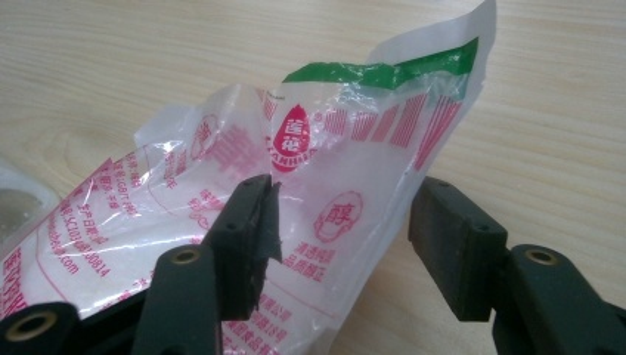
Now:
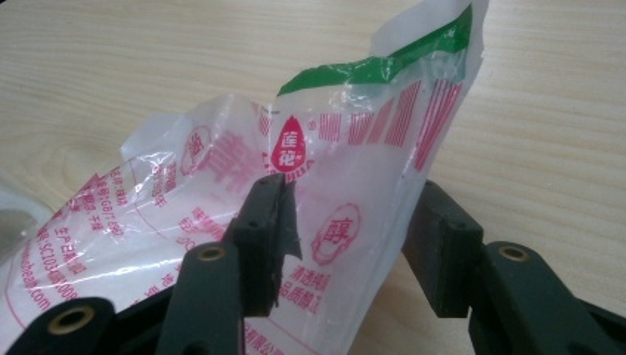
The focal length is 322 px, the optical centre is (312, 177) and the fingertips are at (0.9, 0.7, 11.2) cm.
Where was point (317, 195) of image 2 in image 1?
[319, 181]
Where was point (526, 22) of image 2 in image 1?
[506, 41]
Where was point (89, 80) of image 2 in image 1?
[90, 68]
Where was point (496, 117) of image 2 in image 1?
[478, 125]
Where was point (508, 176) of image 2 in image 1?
[486, 177]
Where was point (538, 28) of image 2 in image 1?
[516, 47]
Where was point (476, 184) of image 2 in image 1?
[458, 183]
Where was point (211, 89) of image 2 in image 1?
[213, 83]
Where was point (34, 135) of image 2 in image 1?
[34, 119]
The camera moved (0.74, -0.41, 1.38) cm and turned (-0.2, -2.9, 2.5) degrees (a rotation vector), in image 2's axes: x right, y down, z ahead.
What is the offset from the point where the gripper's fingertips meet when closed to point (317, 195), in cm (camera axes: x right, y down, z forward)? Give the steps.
Same point in image 1: (319, 181)
Lens distortion: small
Corrected for the turn = (319, 181) rotated by (0.2, 2.9, -2.5) degrees = (335, 179)
Shift in x = 335 - 317 = 18 px
Pixels from centre = 335 - 312 = 23 px
Depth = (focal length * move right - pixels from centre * move ahead) / shift = (322 * 0.74 - 23 * 1.38) / 18 = (238.28 - 31.74) / 18 = 206.54 / 18 = 11.5 cm
Right of the camera = (x - centre x) * depth / focal length = (317 - 312) * 11.5 / 322 = 0.2 cm
Down from the camera = (y - centre y) * depth / focal length = (195 - 177) * 11.5 / 322 = 0.6 cm
Offset = (right, down, depth) - fingertips = (0.2, 0.6, 11.5) - (0.9, 0.7, 11.2) = (-0.7, -0.1, 0.3) cm
Is that point where the fingertips would close? yes
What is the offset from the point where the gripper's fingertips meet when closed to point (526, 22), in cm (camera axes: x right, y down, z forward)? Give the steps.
Same point in image 1: (506, 41)
Lens distortion: small
Corrected for the turn = (506, 41) rotated by (0.2, 2.9, -2.5) degrees = (523, 26)
Shift in y = 26 - 22 = 4 px, too small to triangulate
Depth by eye ≈ 21.0 cm
Right of the camera ≈ 14.1 cm
Down from the camera ≈ -10.2 cm
Offset = (right, down, depth) - fingertips = (14.1, -10.2, 21.0) - (0.9, 0.7, 11.2) = (13.2, -10.9, 9.8) cm
Is that point where the fingertips would close? no
